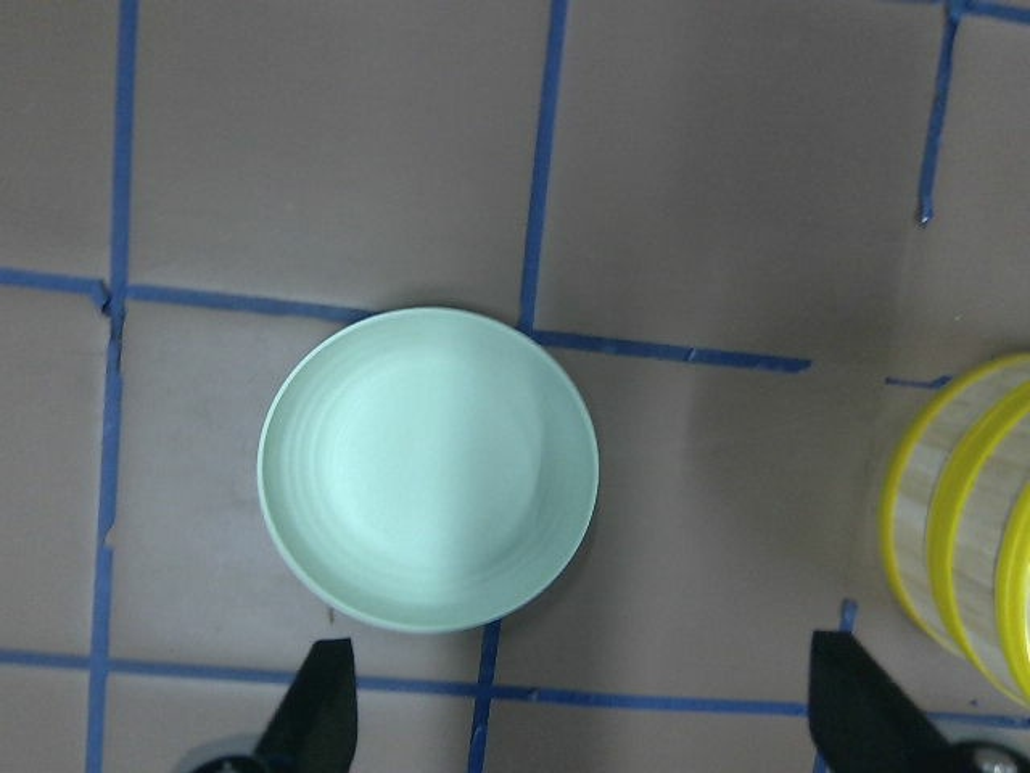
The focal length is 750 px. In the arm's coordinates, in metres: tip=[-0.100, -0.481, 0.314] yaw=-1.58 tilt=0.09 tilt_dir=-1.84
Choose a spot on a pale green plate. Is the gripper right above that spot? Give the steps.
Pale green plate: pixel (427, 454)
Where the gripper would land: (500, 413)
Offset right in the image ~ -0.048 m
Offset up in the image ~ -0.025 m
Image right, in the arm's axes = (cos(yaw), sin(yaw)) = (cos(-1.58), sin(-1.58)) = (-0.009, -1.000)
Image up, in the arm's axes = (-sin(yaw), cos(yaw)) = (1.000, -0.009)
Move = offset right * image right + offset up * image up = -0.048 * (-0.009, -1.000) + (-0.025) * (1.000, -0.009) = (-0.025, 0.048) m
Goal = tip + move = (-0.100, -0.481) + (-0.025, 0.048) = (-0.125, -0.433) m
Length of the move = sqrt((-0.025)**2 + 0.048**2) = 0.054 m
Lined up (within 0.02 m)? 0.054 >= 0.02, so no
